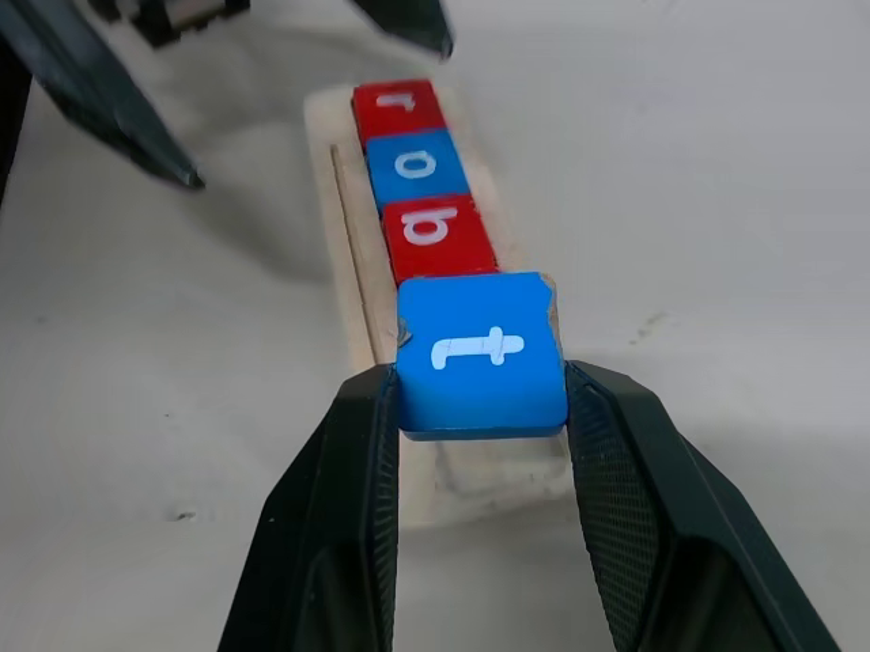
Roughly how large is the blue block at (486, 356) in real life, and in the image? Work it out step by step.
Real size ~ 3.0 cm
Endpoints: (397, 360), (560, 353)
Size in pixels = sqrt((560 - 397)**2 + (360 - 353)**2) = 163 px
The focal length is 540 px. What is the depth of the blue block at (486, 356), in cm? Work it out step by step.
Distance from the camera = focal length * real size / size in pixels = 540 * 3.0 / 163 = 9.9 cm
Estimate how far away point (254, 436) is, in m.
0.150
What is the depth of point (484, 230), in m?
0.168
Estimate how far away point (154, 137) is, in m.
0.112
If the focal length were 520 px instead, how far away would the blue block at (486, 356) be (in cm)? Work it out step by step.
Distance from the camera = focal length * real size / size in pixels = 520 * 3.0 / 163 = 9.6 cm
